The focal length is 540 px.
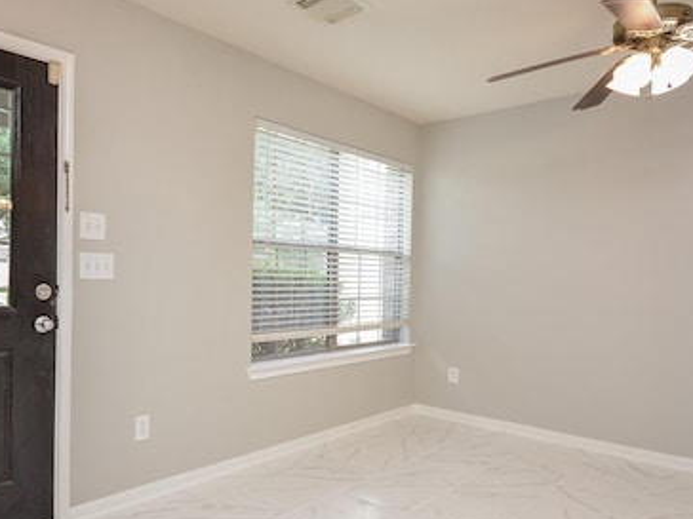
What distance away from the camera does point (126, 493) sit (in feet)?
8.35

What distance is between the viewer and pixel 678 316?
148 inches

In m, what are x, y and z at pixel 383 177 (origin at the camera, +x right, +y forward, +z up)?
(0.27, 4.57, 0.66)

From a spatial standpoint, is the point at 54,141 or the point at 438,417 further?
the point at 438,417

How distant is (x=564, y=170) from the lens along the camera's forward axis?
13.8 ft

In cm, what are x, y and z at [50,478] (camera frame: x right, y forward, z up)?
(-136, 225, -101)

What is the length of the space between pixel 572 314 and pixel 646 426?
2.85 feet

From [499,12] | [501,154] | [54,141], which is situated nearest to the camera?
[54,141]

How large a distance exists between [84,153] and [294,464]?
2.20m

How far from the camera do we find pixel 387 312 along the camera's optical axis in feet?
15.2

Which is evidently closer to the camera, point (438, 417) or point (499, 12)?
point (499, 12)

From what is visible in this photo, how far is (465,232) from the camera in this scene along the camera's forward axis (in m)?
4.65

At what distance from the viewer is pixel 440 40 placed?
10.5ft

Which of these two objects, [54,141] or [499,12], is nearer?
[54,141]

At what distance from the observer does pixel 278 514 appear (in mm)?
2586

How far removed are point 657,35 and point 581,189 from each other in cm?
182

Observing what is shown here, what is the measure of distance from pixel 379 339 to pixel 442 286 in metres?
0.70

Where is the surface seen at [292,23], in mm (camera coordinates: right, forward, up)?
(-309, 2936, 1244)

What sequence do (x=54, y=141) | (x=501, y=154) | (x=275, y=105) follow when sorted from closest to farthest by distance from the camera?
(x=54, y=141) → (x=275, y=105) → (x=501, y=154)

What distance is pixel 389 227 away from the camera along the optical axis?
466cm

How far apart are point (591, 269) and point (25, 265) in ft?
11.9

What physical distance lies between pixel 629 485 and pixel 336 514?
183cm

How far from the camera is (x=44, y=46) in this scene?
2300 mm
